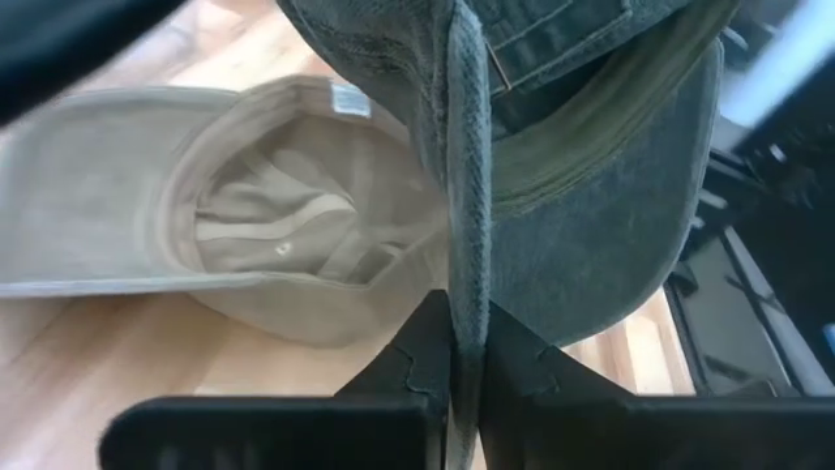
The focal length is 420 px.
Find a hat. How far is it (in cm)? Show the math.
Position in the image: (253, 195)
Opposite edges: (223, 93), (223, 312)
Size in pixels = 312 - 93 = 219 px
Physical size: about 13.0 cm
Depth = focal length * physical size / size in pixels = 420 * 13.0 / 219 = 24.9 cm
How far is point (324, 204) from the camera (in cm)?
25.2
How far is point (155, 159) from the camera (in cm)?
24.0
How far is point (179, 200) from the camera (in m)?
0.24
